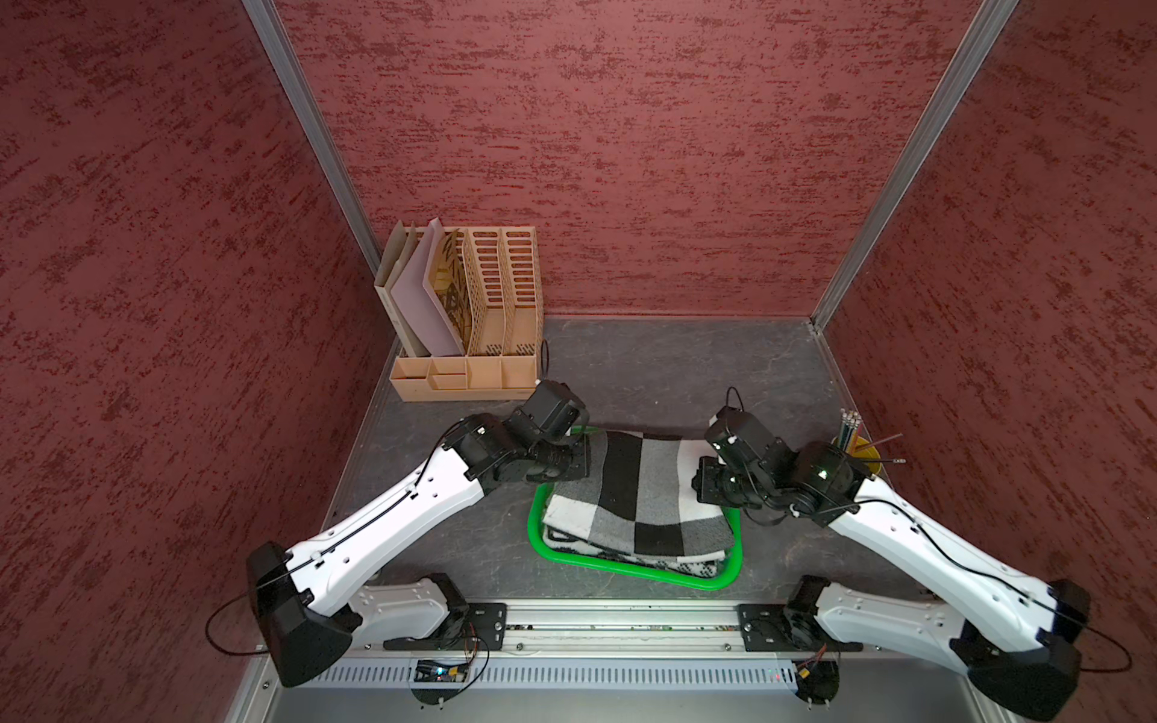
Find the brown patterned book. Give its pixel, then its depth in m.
(449, 276), 1.026 m
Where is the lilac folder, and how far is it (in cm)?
(426, 323), 97.0 cm
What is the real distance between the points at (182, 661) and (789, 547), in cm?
97.9
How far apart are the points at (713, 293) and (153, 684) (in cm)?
125.6
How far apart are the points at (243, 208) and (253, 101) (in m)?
0.184
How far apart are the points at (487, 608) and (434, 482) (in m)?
0.441
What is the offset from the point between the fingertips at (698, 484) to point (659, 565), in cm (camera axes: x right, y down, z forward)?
-6.1, 14.6, 2.1
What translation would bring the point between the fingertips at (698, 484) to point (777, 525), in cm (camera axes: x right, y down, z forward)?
7.1, 1.2, -14.8
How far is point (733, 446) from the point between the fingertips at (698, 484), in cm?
21.6
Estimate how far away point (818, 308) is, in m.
1.238
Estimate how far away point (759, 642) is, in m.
0.738
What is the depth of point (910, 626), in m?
0.524
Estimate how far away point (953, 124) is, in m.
0.823
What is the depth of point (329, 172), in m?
0.913
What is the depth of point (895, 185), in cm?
94.0
